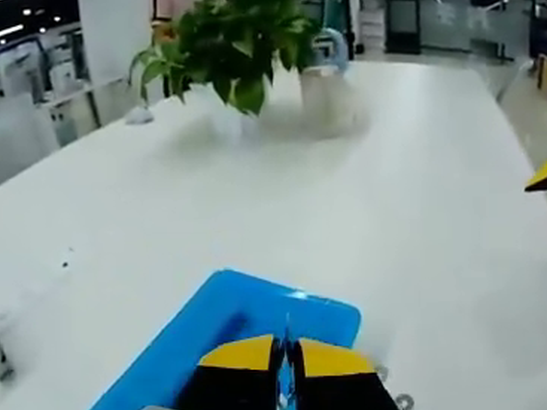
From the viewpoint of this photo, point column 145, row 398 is 18.4 cm away.
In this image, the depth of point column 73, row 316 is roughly 28.0 cm.
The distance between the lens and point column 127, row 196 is 49.5 cm.
